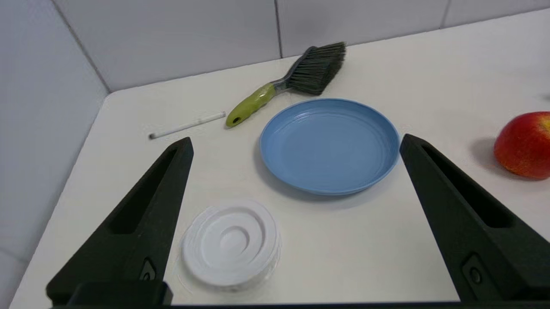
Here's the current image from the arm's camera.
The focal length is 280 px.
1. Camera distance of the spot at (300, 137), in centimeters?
43.6
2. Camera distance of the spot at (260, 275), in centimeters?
27.7
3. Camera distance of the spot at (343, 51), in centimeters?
55.8
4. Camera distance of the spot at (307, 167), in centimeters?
39.5
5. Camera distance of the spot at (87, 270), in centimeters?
6.3
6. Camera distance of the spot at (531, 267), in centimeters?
6.4
